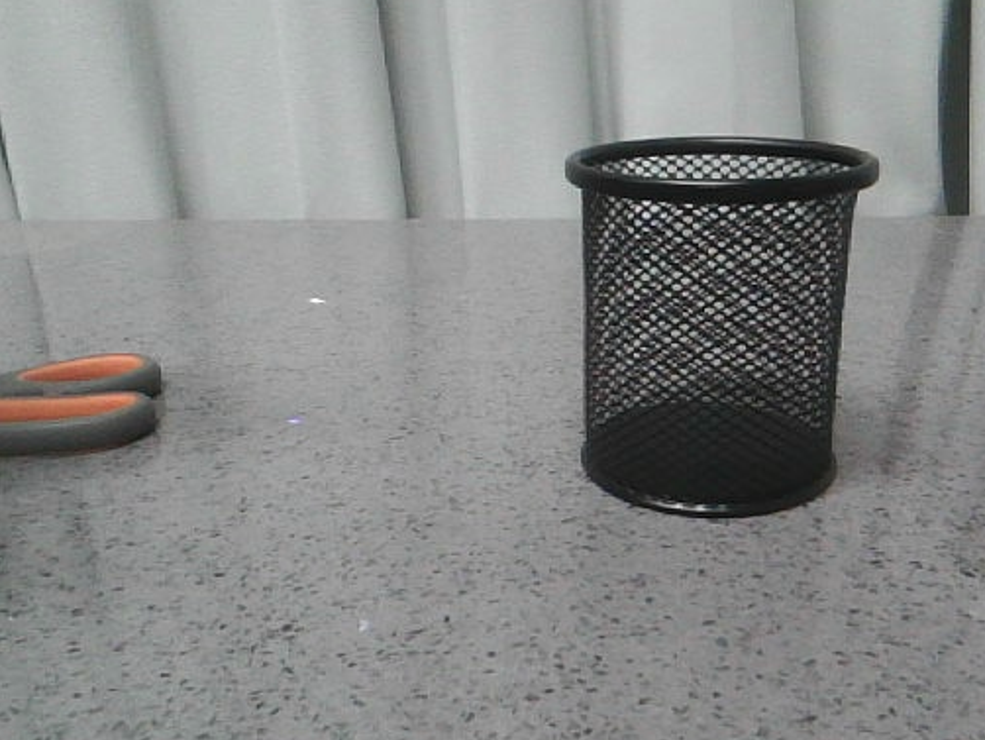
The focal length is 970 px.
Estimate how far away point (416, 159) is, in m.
0.704
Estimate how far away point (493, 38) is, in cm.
62.4
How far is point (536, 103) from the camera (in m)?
0.643
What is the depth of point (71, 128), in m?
0.645
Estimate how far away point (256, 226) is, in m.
0.707
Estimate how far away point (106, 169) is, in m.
0.655
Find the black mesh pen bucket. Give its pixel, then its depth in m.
(717, 342), 0.259 m
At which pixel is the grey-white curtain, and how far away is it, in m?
(128, 97), 0.640 m
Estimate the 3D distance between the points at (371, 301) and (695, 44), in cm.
28.1
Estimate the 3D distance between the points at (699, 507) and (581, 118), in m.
0.455
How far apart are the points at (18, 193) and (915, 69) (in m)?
0.623
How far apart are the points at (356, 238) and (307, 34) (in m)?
0.132
